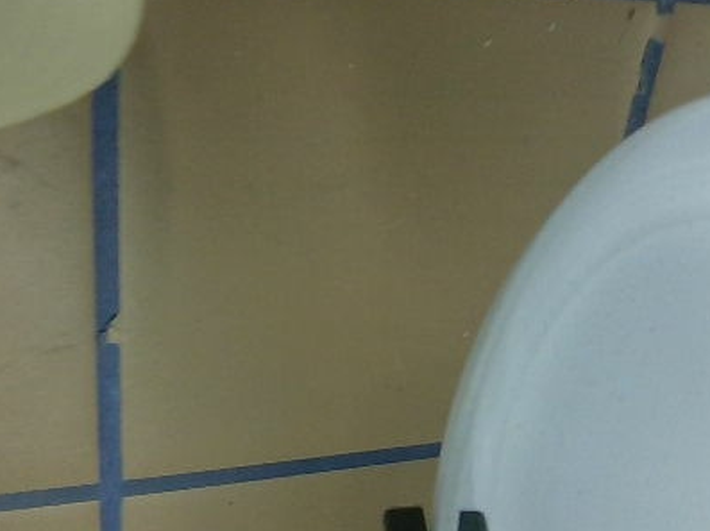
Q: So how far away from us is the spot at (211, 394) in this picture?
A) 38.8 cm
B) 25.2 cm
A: A) 38.8 cm
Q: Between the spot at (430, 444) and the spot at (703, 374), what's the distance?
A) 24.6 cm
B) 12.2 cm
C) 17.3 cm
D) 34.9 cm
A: A) 24.6 cm
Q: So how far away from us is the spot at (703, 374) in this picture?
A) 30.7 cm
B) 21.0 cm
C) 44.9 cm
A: B) 21.0 cm
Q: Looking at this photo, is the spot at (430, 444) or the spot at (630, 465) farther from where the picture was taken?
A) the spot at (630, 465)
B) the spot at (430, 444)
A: B) the spot at (430, 444)
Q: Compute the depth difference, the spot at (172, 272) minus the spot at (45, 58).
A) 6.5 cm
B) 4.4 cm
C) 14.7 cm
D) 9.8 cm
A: C) 14.7 cm
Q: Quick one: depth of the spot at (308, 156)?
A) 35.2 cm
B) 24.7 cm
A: A) 35.2 cm
